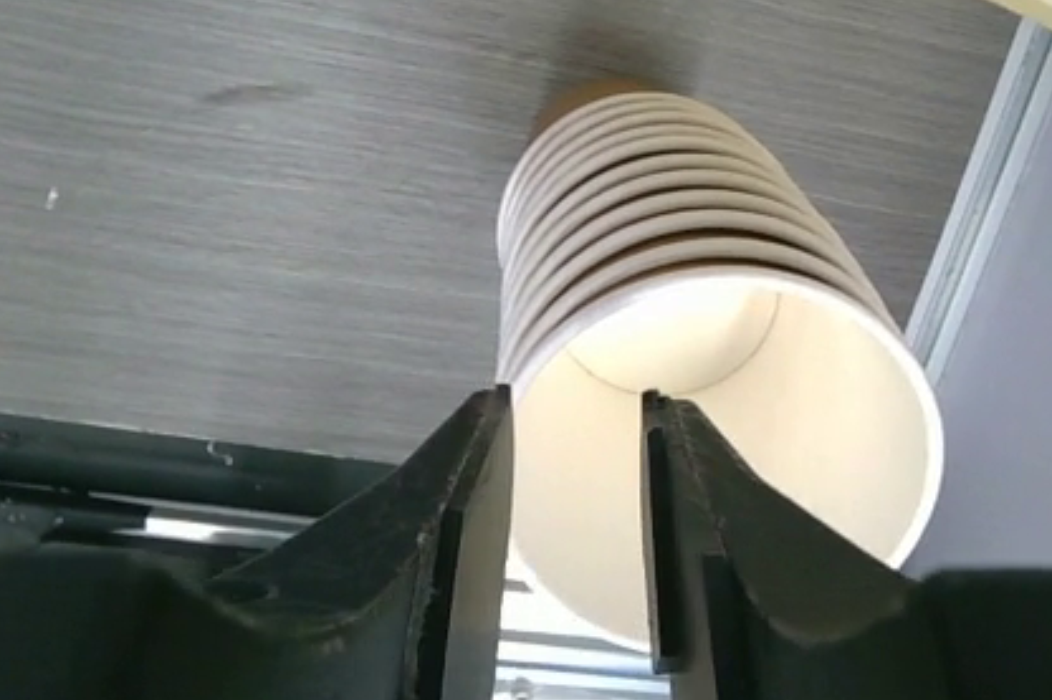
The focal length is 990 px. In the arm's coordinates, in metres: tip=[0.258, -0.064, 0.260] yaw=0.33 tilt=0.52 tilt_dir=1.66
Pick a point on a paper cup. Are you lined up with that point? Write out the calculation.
Paper cup: pixel (673, 269)
Where the gripper would land: (556, 311)
Error right in the picture ≈ 0.021 m
Error up in the picture ≈ 0.010 m
Picture right, in the arm's axes = (cos(yaw), sin(yaw)) = (cos(0.33), sin(0.33)) = (0.946, 0.324)
Picture up, in the arm's axes = (-sin(yaw), cos(yaw)) = (-0.324, 0.946)
Move = error right * picture right + error up * picture up = 0.021 * (0.946, 0.324) + 0.010 * (-0.324, 0.946) = (0.017, 0.016) m
Goal = tip + move = (0.258, -0.064) + (0.017, 0.016) = (0.275, -0.048) m
Length of the move = sqrt(0.017^2 + 0.016^2) = 0.023 m
Lined up (within 0.02 m)? 0.023 >= 0.02, so no
